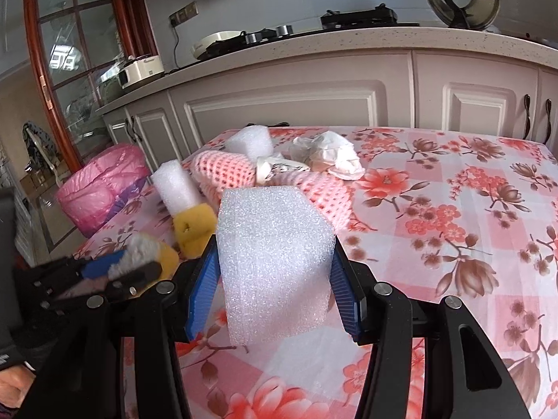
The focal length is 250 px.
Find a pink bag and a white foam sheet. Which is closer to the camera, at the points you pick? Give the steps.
Pink bag: pixel (96, 193), depth ≈ 38.5 cm
White foam sheet: pixel (275, 242), depth ≈ 10.2 cm
Depths: 10.2 < 38.5
Closer to the camera: white foam sheet
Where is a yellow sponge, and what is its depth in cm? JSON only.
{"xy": [195, 224], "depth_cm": 27.5}
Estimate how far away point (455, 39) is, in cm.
28.4
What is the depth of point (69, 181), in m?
0.475
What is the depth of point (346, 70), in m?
0.459
